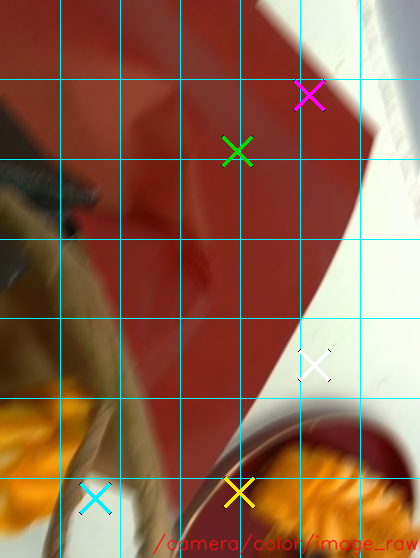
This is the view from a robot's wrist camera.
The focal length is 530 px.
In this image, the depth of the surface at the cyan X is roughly 44 cm.
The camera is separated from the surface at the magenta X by 38 cm.
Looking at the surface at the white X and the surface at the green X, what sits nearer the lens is the surface at the green X.
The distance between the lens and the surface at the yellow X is 50 cm.
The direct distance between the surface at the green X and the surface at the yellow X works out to 33 cm.
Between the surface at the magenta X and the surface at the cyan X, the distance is 36 cm.
